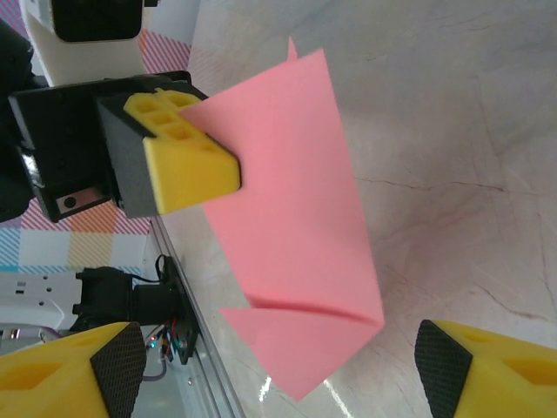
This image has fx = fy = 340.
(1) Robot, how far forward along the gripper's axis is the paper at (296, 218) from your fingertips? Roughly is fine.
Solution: 0.05 metres
